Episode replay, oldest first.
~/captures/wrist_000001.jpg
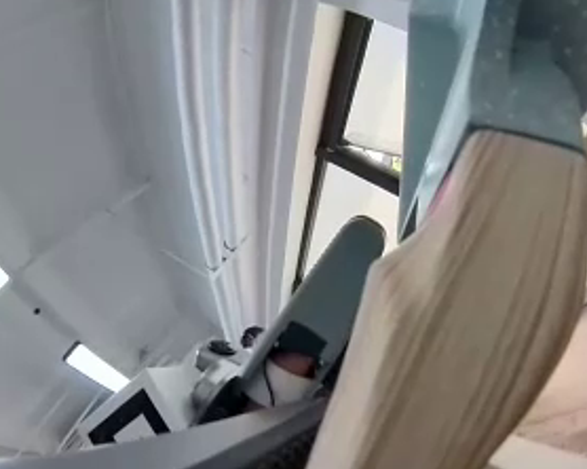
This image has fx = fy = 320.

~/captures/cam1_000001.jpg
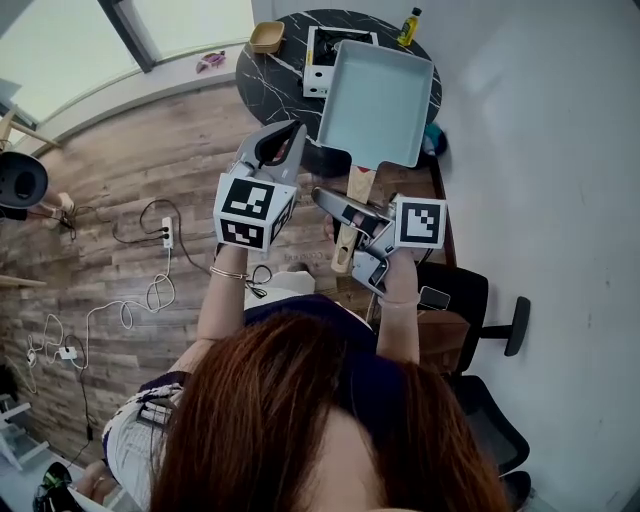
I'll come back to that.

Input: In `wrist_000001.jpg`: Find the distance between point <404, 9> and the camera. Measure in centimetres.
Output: 102.2 centimeters
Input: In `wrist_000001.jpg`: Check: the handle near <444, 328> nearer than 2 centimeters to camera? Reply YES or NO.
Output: NO
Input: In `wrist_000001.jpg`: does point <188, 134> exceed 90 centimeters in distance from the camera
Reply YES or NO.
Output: YES
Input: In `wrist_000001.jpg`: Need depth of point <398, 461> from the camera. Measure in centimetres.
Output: 4.7 centimeters
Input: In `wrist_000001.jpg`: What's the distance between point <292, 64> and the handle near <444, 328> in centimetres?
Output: 164.9 centimeters
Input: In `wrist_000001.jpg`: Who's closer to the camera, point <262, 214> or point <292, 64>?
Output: point <292, 64>
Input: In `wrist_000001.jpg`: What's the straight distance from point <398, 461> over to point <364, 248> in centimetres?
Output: 11.3 centimeters
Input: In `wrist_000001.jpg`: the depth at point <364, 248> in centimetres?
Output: 15.4 centimeters
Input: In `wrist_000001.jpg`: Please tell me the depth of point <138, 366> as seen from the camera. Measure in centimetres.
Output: 435.5 centimeters
